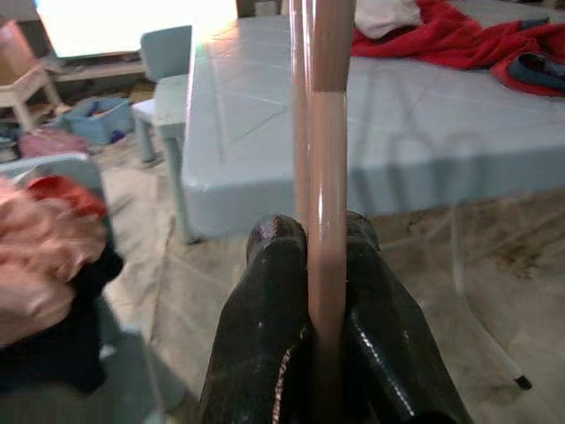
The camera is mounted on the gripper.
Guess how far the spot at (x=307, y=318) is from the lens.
approximately 6.0 cm
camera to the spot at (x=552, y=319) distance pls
approximately 102.1 cm
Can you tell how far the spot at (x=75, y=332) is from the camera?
approximately 33.5 cm
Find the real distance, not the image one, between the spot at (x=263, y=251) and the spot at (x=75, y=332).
approximately 34.1 cm
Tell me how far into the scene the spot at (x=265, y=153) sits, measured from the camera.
approximately 25.5 cm
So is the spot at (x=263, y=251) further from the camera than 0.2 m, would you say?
no
